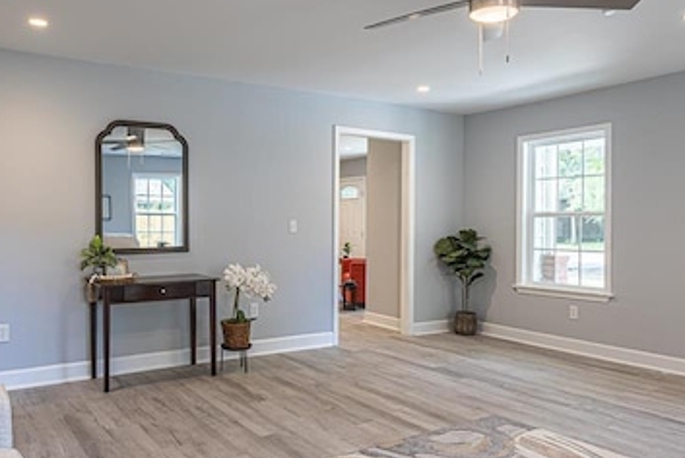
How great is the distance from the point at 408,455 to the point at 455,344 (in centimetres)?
297

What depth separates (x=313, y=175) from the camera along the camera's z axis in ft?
17.6

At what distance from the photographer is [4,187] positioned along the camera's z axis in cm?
379

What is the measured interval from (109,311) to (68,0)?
214cm

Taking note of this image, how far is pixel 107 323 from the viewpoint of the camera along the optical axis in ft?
12.2

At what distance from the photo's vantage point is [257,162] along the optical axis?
5002mm

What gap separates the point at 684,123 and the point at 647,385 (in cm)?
209

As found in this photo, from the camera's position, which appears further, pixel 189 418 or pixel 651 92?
pixel 651 92

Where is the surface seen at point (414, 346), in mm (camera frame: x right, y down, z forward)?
(670, 1151, 5586)

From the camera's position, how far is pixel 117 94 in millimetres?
4278

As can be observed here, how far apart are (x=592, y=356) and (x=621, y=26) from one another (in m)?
2.93

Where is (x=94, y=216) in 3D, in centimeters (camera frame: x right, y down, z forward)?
(-191, -9, 416)

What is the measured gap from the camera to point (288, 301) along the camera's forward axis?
5.21 meters

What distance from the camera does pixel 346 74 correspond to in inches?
186

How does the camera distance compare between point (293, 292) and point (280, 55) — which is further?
point (293, 292)

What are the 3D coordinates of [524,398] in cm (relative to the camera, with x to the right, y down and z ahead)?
(121, 115, 393)

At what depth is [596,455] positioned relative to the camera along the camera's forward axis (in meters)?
2.96

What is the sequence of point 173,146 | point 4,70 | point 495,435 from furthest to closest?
point 173,146 → point 4,70 → point 495,435

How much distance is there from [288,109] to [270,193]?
79cm

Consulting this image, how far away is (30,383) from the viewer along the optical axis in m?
3.84

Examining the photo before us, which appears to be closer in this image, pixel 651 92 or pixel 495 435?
pixel 495 435

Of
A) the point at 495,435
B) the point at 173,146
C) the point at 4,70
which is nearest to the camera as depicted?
the point at 495,435

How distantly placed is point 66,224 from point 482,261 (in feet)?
13.7
